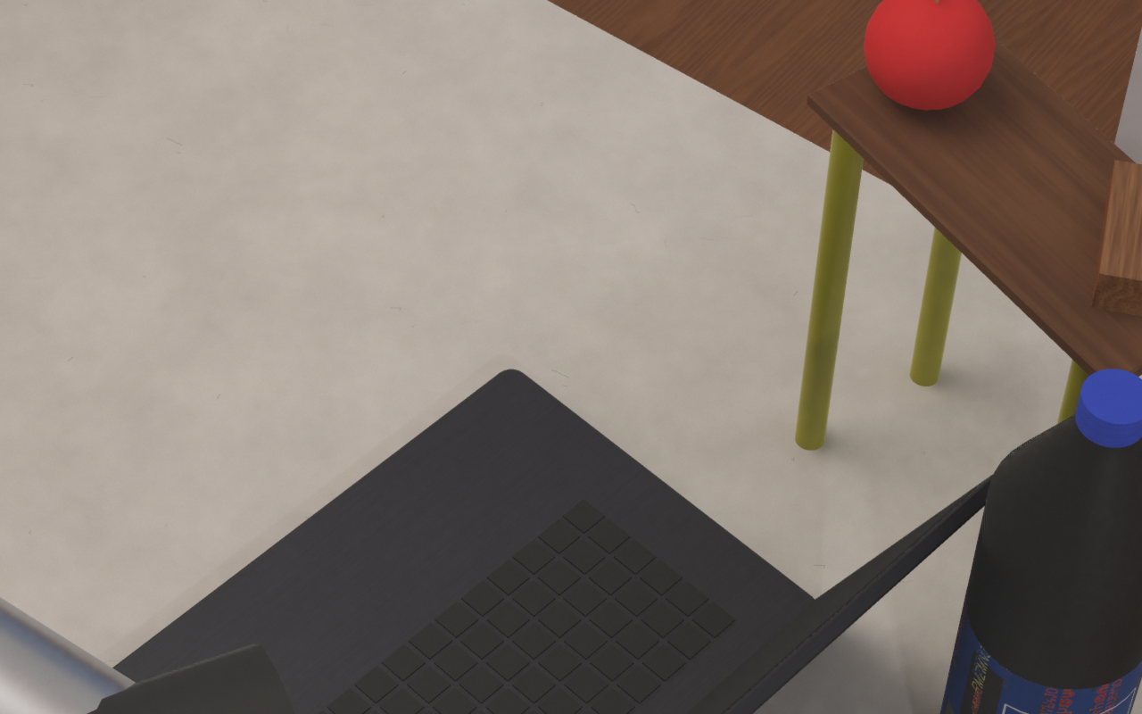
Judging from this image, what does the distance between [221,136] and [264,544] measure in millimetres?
310

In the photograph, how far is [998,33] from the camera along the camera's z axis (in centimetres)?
289.1

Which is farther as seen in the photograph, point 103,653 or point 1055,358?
point 1055,358

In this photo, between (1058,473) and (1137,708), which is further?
(1137,708)

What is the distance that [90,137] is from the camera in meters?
1.680

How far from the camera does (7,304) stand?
1.593 m

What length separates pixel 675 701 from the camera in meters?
1.411

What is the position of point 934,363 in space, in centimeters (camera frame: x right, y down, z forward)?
(20.4, 0.4, 154.9)

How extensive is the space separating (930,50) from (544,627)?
36.6cm

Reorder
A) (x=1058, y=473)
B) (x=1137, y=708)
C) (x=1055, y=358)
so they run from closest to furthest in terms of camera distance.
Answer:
1. (x=1058, y=473)
2. (x=1137, y=708)
3. (x=1055, y=358)

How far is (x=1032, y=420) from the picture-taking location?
60.98 inches

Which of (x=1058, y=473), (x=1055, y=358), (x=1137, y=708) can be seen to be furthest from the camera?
(x=1055, y=358)

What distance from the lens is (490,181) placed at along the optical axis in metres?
1.661

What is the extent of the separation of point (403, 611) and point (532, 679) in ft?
0.261

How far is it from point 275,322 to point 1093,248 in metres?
0.512

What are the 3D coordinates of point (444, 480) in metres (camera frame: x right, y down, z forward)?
(-0.069, 0.067, 1.501)

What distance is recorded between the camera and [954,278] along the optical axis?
149.6 centimetres

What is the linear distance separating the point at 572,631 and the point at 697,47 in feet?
4.956

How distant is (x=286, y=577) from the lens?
1.458m

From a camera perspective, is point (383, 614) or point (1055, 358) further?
point (1055, 358)

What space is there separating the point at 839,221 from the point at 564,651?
0.264 metres

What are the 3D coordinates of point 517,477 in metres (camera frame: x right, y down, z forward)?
(-0.029, 0.065, 1.503)

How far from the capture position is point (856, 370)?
1570 millimetres
